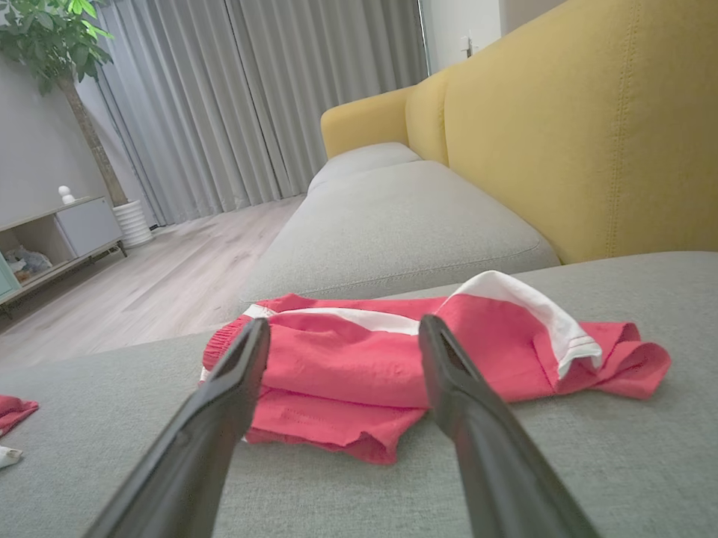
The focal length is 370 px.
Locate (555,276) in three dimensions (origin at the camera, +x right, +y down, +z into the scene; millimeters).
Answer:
(214, 8, 413)

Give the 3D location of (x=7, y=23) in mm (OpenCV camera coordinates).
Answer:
(-2479, -1748, 2471)

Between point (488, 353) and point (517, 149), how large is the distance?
24.55 inches

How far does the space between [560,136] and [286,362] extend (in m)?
0.559

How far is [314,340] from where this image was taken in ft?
0.843

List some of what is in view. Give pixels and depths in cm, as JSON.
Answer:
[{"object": "shorts", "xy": [369, 367], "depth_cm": 22.9}]

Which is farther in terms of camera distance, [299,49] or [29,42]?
[299,49]

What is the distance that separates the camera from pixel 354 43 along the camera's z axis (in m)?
3.237

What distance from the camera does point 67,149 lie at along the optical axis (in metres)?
2.868

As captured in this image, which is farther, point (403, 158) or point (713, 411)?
point (403, 158)

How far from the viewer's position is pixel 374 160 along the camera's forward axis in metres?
1.876

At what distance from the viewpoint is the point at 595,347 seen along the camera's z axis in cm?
21.9

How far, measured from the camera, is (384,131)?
8.713 feet

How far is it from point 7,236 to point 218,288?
169.8 cm

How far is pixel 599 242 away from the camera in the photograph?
0.548 metres

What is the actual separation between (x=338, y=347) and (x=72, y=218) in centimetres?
283.3

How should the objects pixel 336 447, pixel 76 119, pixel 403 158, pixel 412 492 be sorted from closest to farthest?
pixel 412 492
pixel 336 447
pixel 403 158
pixel 76 119

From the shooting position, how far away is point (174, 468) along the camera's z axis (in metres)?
0.058
